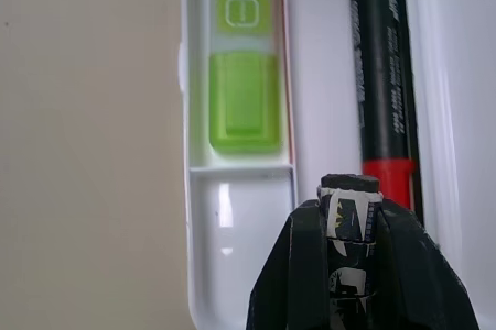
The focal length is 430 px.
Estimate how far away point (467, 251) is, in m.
0.154
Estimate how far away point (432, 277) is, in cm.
8.6
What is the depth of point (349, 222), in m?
0.106
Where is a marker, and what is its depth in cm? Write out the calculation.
Location: (388, 162)
Endpoints: (356, 70), (400, 66)
Size in pixels = √((400 − 356)² + (70 − 66)²) = 44 px
Physical size ≈ 1.7 cm
Distance = focal length × physical size ÷ size in pixels = 430 × 1.7 ÷ 44 = 16.6 cm
